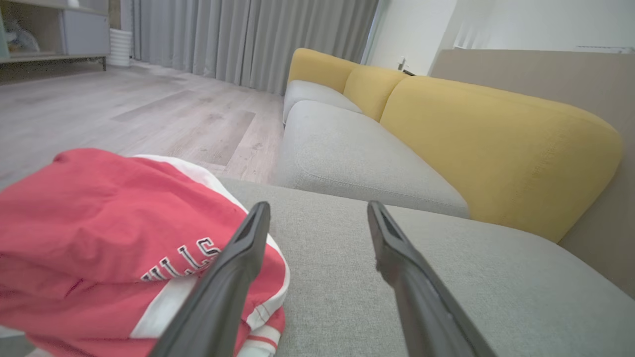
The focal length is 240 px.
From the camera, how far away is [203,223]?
0.18m

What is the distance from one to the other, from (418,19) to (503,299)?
2.37 m

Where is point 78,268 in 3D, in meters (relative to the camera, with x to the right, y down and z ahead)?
(-0.138, 0.046, 0.133)

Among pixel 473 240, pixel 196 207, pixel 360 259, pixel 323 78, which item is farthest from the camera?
pixel 323 78

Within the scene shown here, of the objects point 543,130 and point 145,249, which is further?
point 543,130

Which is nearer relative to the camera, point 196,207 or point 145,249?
point 145,249

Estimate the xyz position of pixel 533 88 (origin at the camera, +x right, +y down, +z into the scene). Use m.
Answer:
(0.901, -0.427, 0.974)

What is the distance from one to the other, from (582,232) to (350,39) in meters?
3.29

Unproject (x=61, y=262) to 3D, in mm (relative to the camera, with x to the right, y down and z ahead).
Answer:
(-141, 40, 126)

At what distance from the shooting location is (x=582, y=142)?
591 millimetres

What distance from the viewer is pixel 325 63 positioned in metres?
2.55

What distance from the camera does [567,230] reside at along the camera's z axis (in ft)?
2.42

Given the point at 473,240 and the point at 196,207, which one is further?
the point at 473,240

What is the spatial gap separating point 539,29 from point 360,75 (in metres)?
1.25

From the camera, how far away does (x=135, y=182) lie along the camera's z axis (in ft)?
0.65

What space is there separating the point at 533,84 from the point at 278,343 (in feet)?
4.42

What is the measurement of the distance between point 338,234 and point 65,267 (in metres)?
0.27

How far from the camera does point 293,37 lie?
3.10 meters

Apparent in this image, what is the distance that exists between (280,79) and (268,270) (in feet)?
11.62

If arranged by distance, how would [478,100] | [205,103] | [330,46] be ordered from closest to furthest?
[478,100] < [205,103] < [330,46]

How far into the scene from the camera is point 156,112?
5.255 ft

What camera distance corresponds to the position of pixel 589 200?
0.68 metres

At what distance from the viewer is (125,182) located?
7.72 inches
